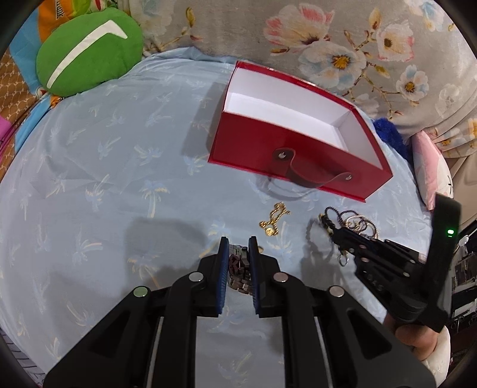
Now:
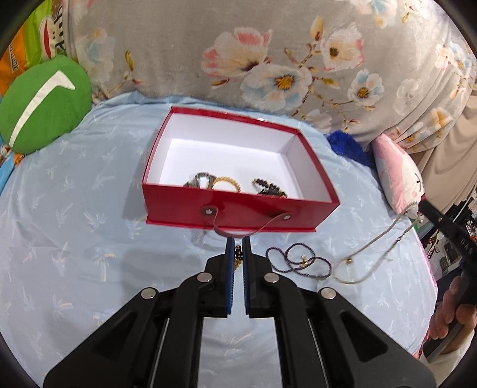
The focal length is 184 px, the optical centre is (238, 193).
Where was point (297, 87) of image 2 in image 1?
[352, 68]
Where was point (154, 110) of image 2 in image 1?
[211, 66]
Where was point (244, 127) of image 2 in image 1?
[305, 93]
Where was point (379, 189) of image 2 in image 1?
[414, 183]
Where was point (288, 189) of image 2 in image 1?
hidden
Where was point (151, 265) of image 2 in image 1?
[212, 204]
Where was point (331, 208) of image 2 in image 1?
[383, 180]
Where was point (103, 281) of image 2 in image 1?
[150, 217]
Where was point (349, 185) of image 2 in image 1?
hidden
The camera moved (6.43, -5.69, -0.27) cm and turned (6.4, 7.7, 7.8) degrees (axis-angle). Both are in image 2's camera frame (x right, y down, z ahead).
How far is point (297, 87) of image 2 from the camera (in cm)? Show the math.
Match in image 1: (352, 68)
Lens distortion: too large to triangulate
Estimated depth ≈ 49.9 cm
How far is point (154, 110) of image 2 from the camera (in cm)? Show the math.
Match in image 1: (211, 66)
Lens distortion: too large to triangulate
Estimated depth ≈ 46.8 cm
